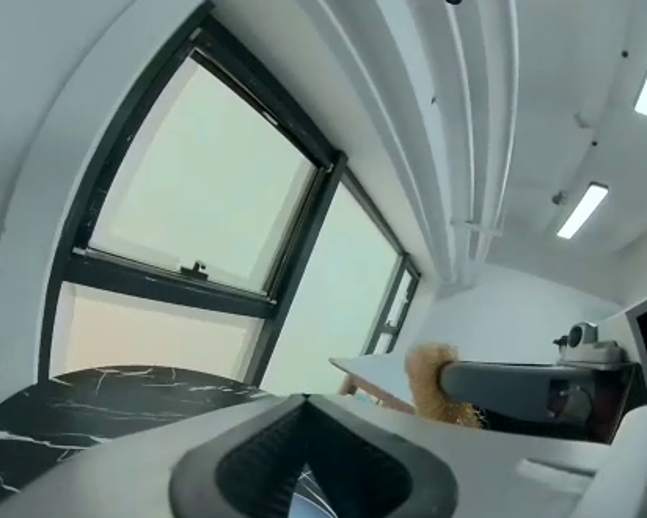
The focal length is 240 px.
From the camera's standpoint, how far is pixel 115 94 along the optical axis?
0.915ft

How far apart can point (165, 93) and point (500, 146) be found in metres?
1.381

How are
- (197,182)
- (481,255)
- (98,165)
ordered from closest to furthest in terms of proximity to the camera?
(98,165)
(197,182)
(481,255)

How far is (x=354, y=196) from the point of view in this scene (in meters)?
1.536

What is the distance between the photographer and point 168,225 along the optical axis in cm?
72.5

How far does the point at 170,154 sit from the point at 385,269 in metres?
2.047

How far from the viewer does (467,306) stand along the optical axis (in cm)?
338.5

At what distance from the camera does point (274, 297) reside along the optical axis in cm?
111.2

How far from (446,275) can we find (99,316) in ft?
12.527

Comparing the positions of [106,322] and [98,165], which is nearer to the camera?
[98,165]

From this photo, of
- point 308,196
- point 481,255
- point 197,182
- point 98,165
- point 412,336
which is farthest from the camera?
point 412,336

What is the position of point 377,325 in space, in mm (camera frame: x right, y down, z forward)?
(589, 711, 2459)

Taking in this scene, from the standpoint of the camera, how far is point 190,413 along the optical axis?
0.404 meters

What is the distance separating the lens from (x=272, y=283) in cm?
111.5

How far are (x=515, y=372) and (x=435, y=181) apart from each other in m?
1.626

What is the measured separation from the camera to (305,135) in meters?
1.009

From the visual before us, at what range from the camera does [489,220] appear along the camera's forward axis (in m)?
1.587

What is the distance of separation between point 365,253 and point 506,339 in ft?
9.874

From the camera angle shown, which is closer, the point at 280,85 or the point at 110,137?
the point at 110,137

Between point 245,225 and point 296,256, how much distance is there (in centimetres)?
28.5

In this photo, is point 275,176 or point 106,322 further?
point 275,176

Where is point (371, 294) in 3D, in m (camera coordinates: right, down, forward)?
(0.452, 0.328, 2.190)

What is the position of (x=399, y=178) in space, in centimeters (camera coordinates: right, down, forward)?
(41.1, -43.9, 123.9)
